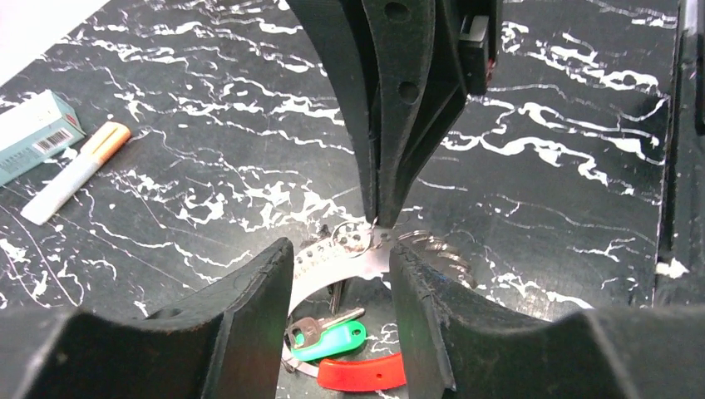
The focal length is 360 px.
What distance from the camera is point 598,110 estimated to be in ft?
1.00

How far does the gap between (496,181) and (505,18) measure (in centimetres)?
21.6

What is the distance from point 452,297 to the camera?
0.08m

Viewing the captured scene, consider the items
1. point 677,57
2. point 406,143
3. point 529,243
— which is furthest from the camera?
point 677,57

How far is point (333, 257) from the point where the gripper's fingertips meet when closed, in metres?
0.06

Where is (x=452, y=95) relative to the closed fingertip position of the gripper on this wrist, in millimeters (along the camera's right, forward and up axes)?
(52, 17, 68)

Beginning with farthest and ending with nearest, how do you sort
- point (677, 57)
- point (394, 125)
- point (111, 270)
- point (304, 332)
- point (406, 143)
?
point (677, 57) > point (111, 270) > point (304, 332) > point (406, 143) > point (394, 125)

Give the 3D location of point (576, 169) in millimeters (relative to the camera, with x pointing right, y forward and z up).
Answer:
(180, 279, 26)

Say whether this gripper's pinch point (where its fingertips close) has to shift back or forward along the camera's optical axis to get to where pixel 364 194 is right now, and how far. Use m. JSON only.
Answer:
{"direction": "forward", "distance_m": 0.028}

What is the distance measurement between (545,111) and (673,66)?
12.8 centimetres

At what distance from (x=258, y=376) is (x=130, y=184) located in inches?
12.12

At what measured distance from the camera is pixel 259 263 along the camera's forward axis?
11.1 cm

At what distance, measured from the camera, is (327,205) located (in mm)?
292

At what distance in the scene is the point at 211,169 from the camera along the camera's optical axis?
0.33 metres

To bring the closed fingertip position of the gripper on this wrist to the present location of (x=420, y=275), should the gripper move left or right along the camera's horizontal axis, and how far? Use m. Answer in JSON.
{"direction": "right", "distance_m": 0.023}

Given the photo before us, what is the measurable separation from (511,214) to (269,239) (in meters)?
0.18

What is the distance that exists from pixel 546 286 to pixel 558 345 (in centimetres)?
23.3

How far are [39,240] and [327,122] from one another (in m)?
0.28

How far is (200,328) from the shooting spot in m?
0.06

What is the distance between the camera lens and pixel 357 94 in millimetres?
145

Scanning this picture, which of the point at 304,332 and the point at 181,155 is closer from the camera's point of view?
the point at 304,332

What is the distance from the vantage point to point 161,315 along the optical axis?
0.07 m

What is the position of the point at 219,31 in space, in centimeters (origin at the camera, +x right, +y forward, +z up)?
(-15.7, 44.4, 21.4)

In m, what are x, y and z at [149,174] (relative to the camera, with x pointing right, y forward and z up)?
(-0.184, 0.335, 0.026)

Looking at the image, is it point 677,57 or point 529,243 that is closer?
point 529,243

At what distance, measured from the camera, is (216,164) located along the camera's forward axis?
1.086 ft

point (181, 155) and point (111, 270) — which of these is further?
point (181, 155)
